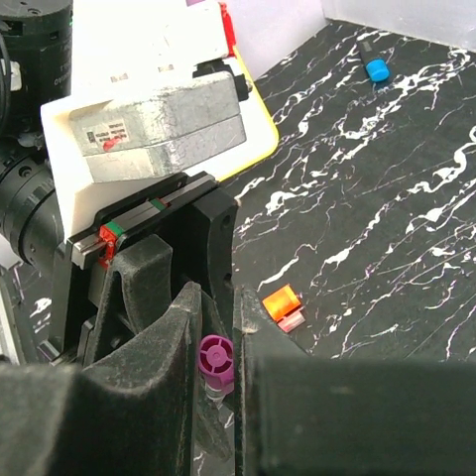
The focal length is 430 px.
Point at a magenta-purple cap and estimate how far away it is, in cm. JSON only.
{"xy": [215, 364], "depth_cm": 12.9}
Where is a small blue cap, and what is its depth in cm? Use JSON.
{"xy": [376, 66], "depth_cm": 61.9}
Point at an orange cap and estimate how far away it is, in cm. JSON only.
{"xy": [283, 301], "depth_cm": 44.3}
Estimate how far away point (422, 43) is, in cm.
64.1
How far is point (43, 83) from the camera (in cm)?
17.2
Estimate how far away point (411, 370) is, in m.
0.034
